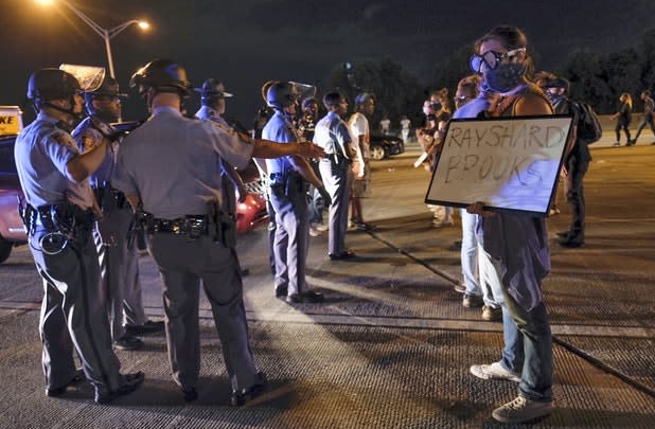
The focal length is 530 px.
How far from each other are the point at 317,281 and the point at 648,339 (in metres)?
3.11

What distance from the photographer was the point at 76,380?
3.67 meters

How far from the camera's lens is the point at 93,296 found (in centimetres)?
336

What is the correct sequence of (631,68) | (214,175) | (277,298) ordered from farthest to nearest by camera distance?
(631,68), (277,298), (214,175)

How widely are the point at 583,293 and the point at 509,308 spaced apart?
7.79 feet

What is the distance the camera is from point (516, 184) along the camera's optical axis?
2.60 m

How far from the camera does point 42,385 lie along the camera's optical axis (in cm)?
369

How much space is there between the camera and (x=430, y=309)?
464 cm

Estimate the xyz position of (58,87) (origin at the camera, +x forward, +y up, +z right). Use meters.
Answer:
(3.27, 0.78, -1.65)

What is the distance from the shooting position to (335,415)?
10.1 feet

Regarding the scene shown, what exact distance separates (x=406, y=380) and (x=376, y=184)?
10.3 m

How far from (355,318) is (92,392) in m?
2.11

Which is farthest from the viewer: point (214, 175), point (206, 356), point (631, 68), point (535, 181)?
point (631, 68)

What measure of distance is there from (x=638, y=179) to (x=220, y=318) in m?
10.7

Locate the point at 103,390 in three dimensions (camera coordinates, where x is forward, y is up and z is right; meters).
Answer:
(3.40, -1.13, -1.44)

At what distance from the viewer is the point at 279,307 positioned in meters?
4.97

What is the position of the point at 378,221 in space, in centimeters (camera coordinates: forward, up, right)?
(876, -12, 85)

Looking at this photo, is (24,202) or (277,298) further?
(277,298)

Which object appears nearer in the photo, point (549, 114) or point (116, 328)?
point (549, 114)

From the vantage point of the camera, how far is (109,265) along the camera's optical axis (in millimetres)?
4162

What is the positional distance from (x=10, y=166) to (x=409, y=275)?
525cm

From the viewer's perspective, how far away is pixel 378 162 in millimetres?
20432
